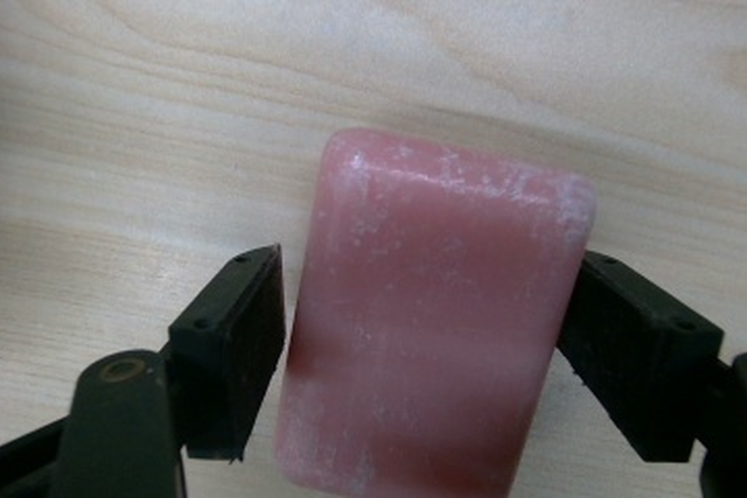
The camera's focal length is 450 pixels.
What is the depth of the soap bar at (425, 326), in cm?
7.6
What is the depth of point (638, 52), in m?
0.10
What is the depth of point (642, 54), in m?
0.10
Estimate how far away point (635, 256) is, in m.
0.11
